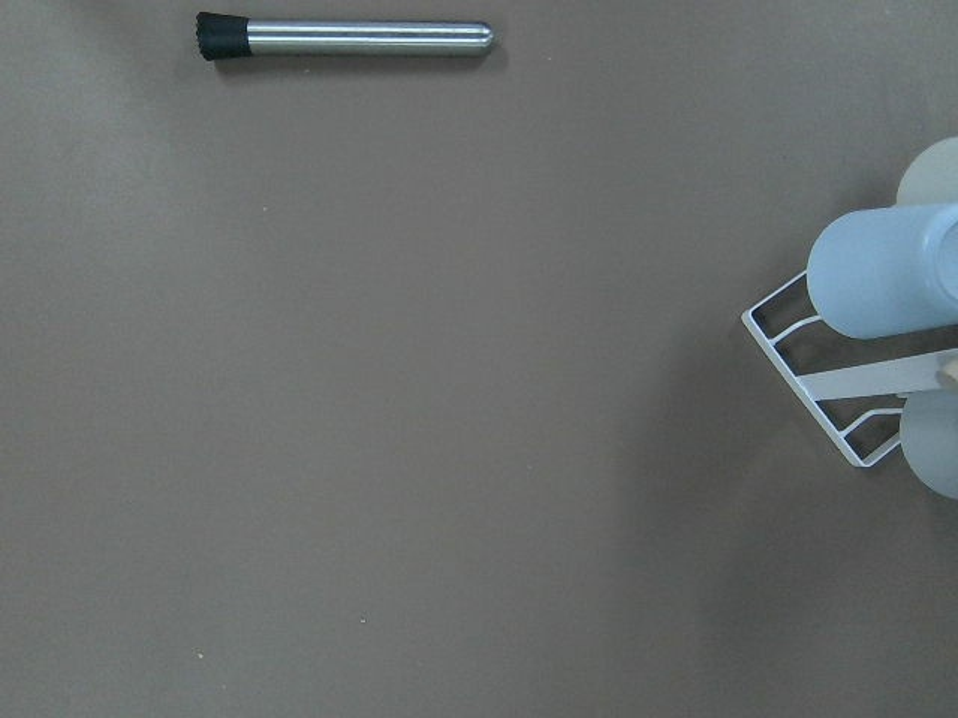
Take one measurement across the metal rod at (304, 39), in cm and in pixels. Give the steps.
True size ≈ 20.6 cm
Endpoints: (196, 36), (492, 46)
Size in pixels = sqrt((492 - 196)^2 + (46 - 36)^2) = 296 px
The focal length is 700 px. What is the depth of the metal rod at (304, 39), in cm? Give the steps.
Distance = focal length * true size / size in pixels = 700 * 20.6 / 296 = 48.7 cm
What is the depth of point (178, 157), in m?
0.496
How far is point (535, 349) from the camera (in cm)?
48.7
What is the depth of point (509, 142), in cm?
50.0
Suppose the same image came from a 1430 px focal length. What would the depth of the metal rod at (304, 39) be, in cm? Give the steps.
Distance = focal length * true size / size in pixels = 1430 * 20.6 / 296 = 99.5 cm
